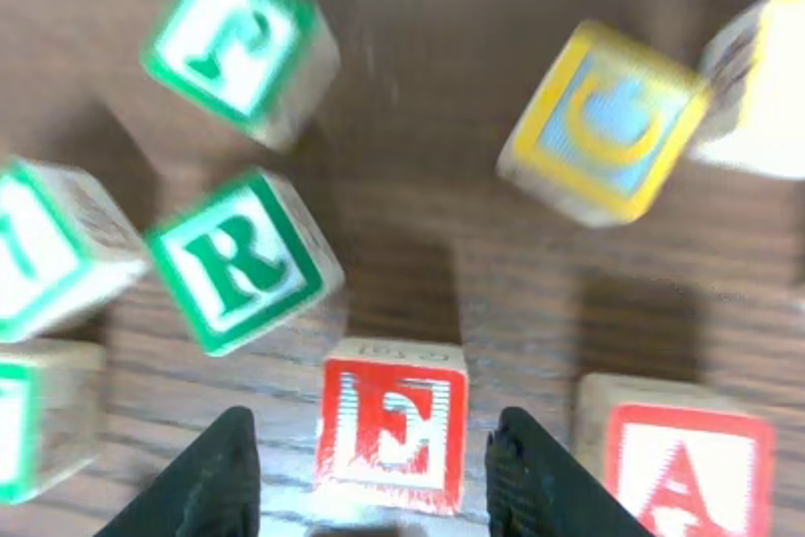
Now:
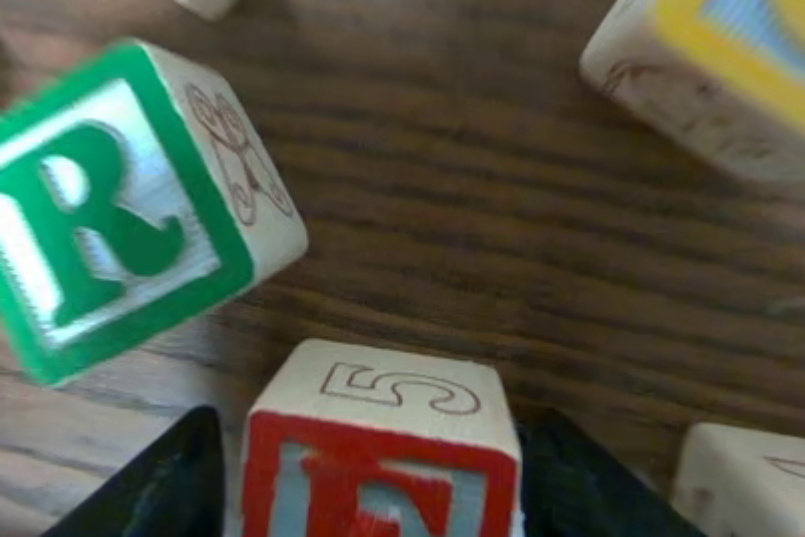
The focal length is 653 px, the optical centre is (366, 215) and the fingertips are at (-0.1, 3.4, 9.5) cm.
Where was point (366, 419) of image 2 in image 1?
[385, 360]
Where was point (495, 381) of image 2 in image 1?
[459, 352]
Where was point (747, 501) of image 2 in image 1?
[602, 404]
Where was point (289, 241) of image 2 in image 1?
[336, 275]
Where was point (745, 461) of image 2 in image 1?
[604, 385]
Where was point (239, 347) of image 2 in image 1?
[306, 346]
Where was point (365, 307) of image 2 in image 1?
[382, 317]
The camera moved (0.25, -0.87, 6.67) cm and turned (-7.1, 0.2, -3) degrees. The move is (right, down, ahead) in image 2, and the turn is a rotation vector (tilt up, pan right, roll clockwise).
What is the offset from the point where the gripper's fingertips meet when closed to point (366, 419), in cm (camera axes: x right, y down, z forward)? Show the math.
Same point in image 1: (385, 360)
Lens distortion: small
Corrected for the turn = (385, 360) rotated by (7.1, -0.2, 3) degrees = (377, 278)
Parallax in y = 278 - 419 = -141 px
Pixels from centre = 278 - 215 = 63 px
Depth = (focal length · move down - pixels from centre · move ahead) / parallax = (653 · (-0.87) - 63 · 6.67) / (-141) = (-568.11 - 420.21) / (-141) = -988.32 / (-141) = 7.0 cm
Right of the camera = (x - centre x) · depth / focal length = (366 - 366) · 7.0 / 653 = 0.0 cm
Down from the camera = (y - centre y) · depth / focal length = (419 - 215) · 7.0 / 653 = 2.2 cm
Offset = (right, down, depth) - fingertips = (0.0, 2.2, 7.0) - (-0.1, 3.4, 9.5) = (0.1, -1.2, -2.5) cm
Between the fingers? no
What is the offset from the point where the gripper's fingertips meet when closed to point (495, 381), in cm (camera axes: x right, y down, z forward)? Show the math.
Same point in image 1: (459, 352)
Lens distortion: small
Corrected for the turn = (459, 352) rotated by (7.1, -0.2, 3) degrees = (450, 274)
Parallax in y = 274 - 381 = -107 px
Pixels from centre = 274 - 215 = 59 px
Depth = (focal length · move down - pixels from centre · move ahead) / parallax = (653 · (-0.87) - 59 · 6.67) / (-107) = (-568.11 - 393.53) / (-107) = -961.64 / (-107) = 9.0 cm
Right of the camera = (x - centre x) · depth / focal length = (495 - 366) · 9.0 / 653 = 1.8 cm
Down from the camera = (y - centre y) · depth / focal length = (381 - 215) · 9.0 / 653 = 2.3 cm
Offset = (right, down, depth) - fingertips = (1.8, 2.3, 9.0) - (-0.1, 3.4, 9.5) = (1.9, -1.1, -0.5) cm
Between the fingers? maybe
